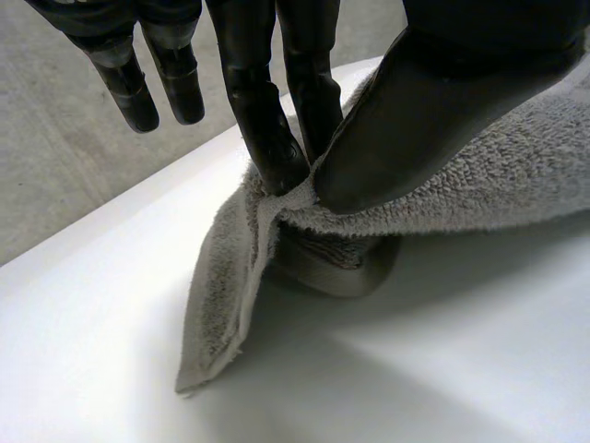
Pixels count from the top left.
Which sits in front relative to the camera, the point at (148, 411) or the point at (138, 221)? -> point at (148, 411)
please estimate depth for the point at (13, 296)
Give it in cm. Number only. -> 41.4
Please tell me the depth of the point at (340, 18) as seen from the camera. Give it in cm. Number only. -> 95.7
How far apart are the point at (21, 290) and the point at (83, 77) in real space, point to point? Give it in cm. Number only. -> 34.5
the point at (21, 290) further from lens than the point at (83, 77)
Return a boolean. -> false
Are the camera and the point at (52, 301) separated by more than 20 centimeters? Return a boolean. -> true
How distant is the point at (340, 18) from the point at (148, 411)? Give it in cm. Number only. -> 102.3
